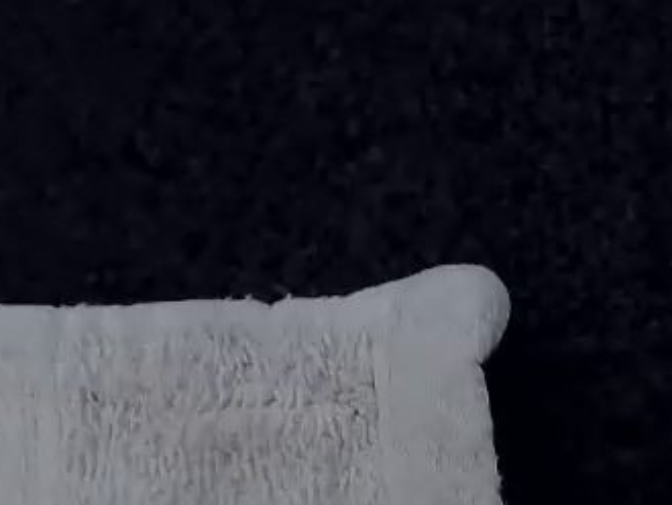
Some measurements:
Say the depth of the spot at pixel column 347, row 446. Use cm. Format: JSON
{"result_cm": 13.6}
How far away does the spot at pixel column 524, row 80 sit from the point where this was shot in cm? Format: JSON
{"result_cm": 14.6}
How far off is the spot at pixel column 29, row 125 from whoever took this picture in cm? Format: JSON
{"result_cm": 17.1}
